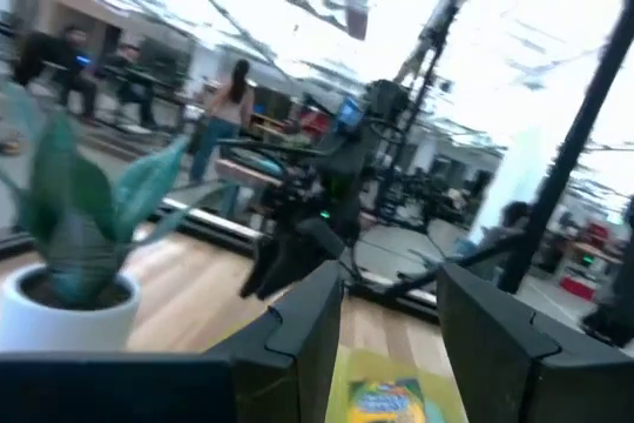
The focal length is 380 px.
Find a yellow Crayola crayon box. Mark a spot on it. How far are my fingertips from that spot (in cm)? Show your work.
Where the fingertips would meet: at (396, 281), depth ≈ 11.0 cm
Yellow Crayola crayon box: at (385, 401), depth ≈ 39.4 cm
Ahead = object depth - fingertip depth = 39.4 - 11.0 = 28.4 cm
Right of the fingertips ≈ 1.6 cm
Down from the fingertips ≈ 17.5 cm
Total distance = √(ahead² + right² + down²) = √(28.4² + 1.6² + 17.5²) = 33.4 cm
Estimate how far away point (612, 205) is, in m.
4.407
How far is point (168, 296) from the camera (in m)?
0.503
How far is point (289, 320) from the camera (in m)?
0.070
